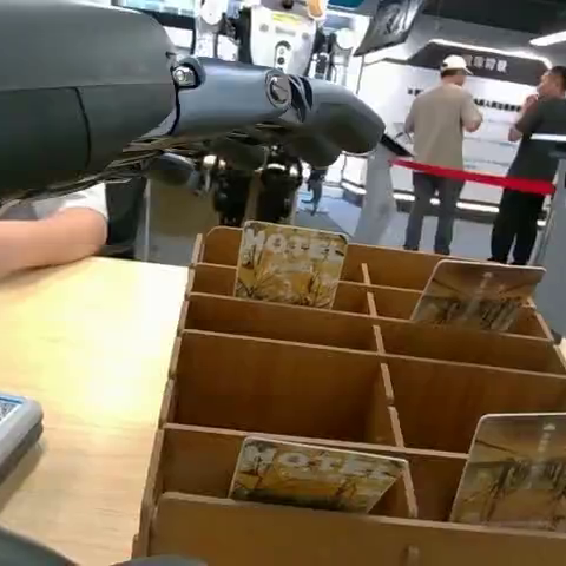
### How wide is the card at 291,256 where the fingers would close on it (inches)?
1.8 inches.

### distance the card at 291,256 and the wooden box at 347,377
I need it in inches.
2.2 inches.

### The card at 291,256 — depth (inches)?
8.5 inches.

